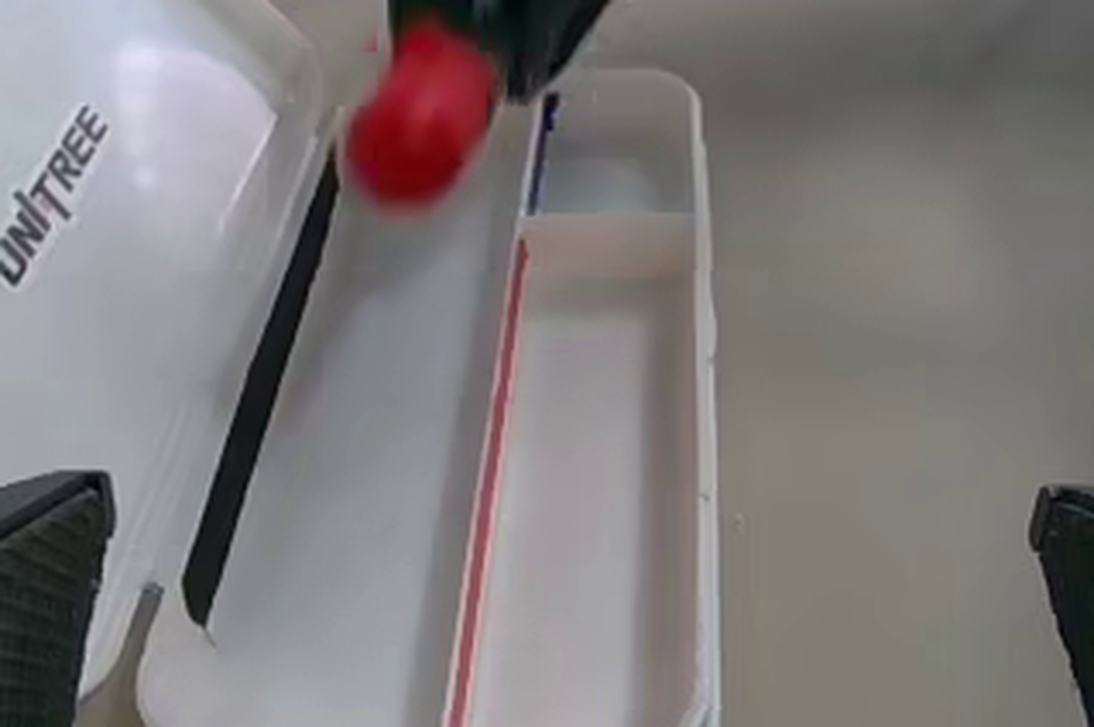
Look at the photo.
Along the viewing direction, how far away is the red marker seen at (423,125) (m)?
The depth is 0.220 metres.

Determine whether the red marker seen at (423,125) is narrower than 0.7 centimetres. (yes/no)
No

